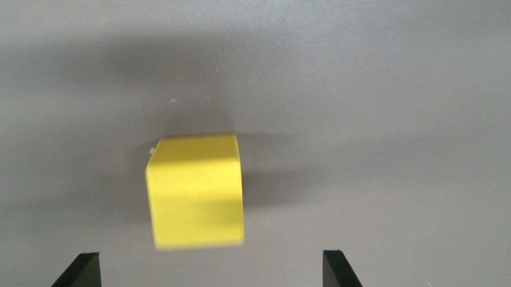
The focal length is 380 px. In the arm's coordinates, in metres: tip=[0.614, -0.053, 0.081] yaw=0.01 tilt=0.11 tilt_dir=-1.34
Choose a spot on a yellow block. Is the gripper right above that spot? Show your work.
Yellow block: pixel (191, 172)
Spot straight below the gripper: (214, 209)
Gap right in the image ≈ -0.012 m
Gap up in the image ≈ 0.023 m
Image right, in the arm's axes = (cos(yaw), sin(yaw)) = (cos(0.01), sin(0.01)) = (1.000, 0.010)
Image up, in the arm's axes = (-sin(yaw), cos(yaw)) = (-0.010, 1.000)
Move = gap right * image right + gap up * image up = -0.012 * (1.000, 0.010) + 0.023 * (-0.010, 1.000) = (-0.012, 0.023) m
Target = tip + move = (0.614, -0.053) + (-0.012, 0.023) = (0.602, -0.030) m
Distance to move = sqrt((-0.012)^2 + 0.023^2) = 0.026 m
Lined up (within 0.02 m)? 0.026 >= 0.02, so no
